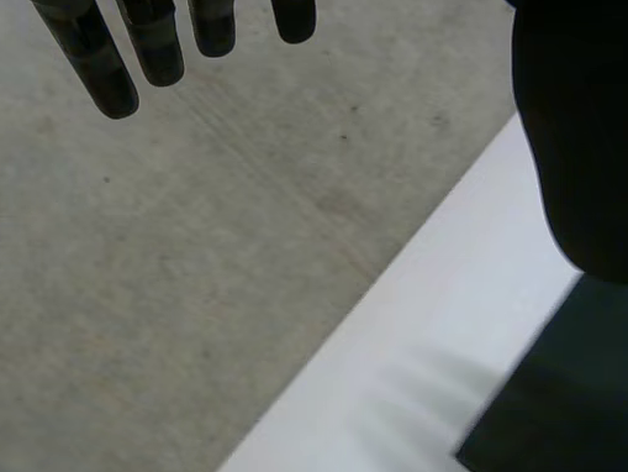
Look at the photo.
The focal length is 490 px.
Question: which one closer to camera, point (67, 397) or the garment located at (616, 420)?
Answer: garment located at (616, 420)

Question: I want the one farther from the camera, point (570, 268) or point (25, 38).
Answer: point (25, 38)

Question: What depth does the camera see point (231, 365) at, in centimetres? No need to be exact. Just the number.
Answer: 57

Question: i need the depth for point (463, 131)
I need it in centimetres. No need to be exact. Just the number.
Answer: 65

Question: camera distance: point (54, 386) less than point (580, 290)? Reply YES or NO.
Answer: NO

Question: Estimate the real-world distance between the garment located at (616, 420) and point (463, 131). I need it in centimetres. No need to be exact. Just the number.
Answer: 49

